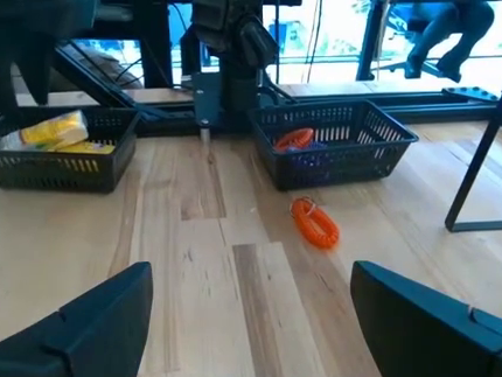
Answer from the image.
> Identify whether the orange coil at (318, 228) is left or right of the gripper in the image. Return JSON.
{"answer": "right"}
> Project the fingertip-to-basket at (344, 161) vector onto the approach axis: how long is it, in cm? Round it. Return JSON.
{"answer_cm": 28}
> Along the gripper's forward direction, how far do the fingertips have left to the orange coil at (318, 228), in cm? Round it. Return JSON.
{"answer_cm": 23}
> Work out how far left or right the basket at (344, 161) is from the claw. Report lengths in cm. Round it. Return JSON. Count right as positive.
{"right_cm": 11}
